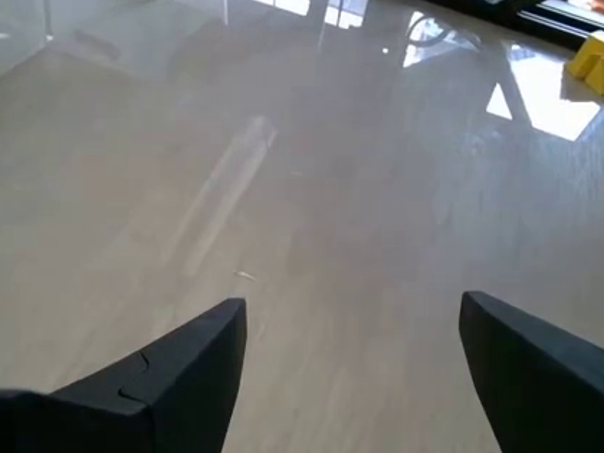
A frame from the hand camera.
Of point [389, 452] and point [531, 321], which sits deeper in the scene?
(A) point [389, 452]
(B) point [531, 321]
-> (A)
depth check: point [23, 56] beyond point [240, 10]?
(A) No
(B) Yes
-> (A)
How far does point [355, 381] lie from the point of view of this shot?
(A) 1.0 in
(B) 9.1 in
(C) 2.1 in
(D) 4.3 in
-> (B)
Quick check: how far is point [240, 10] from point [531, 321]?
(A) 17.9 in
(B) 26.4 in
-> (A)
